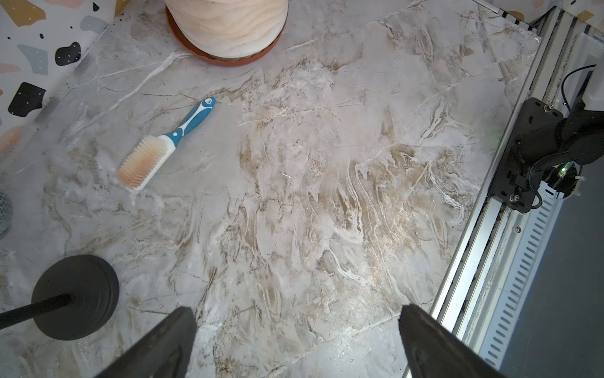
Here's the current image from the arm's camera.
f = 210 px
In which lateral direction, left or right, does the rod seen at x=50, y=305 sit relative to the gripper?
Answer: Looks like left.
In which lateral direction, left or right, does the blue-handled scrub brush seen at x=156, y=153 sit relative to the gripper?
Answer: Looks like left.
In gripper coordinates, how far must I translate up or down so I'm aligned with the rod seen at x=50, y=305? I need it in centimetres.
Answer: The gripper should go 15.8 centimetres down.
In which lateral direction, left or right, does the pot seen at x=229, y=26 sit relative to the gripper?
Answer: Looks like left.
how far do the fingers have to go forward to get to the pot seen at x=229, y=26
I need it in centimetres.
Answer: That'd be 33.1 centimetres.
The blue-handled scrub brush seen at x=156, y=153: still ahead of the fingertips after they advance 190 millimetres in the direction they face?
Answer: yes
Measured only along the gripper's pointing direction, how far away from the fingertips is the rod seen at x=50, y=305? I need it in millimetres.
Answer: 127 millimetres more.
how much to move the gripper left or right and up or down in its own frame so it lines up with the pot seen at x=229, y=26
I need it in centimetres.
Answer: Move 10.4 centimetres left and 15.8 centimetres up.
